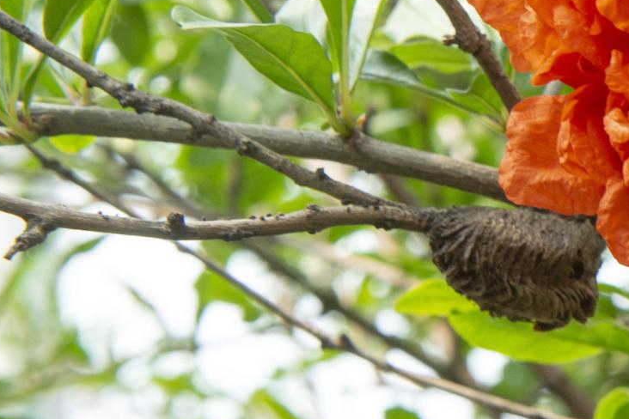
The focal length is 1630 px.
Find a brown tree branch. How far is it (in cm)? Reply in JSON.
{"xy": [273, 141], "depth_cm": 25.4}
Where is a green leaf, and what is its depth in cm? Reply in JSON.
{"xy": [564, 341], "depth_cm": 29.2}
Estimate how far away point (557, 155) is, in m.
0.230
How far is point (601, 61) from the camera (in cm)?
22.1
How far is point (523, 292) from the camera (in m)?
0.240
